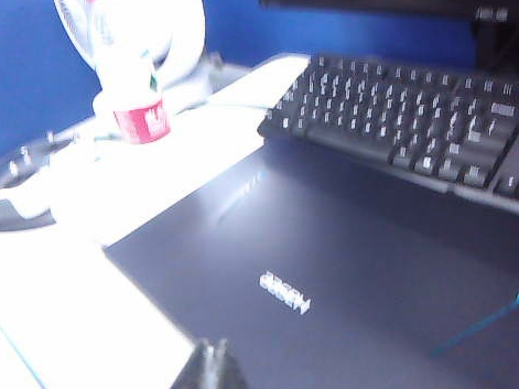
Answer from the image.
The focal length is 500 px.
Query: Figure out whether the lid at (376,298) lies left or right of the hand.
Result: right
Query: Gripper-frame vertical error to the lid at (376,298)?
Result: down by 19.1 cm
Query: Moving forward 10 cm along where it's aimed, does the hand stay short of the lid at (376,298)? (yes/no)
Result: yes
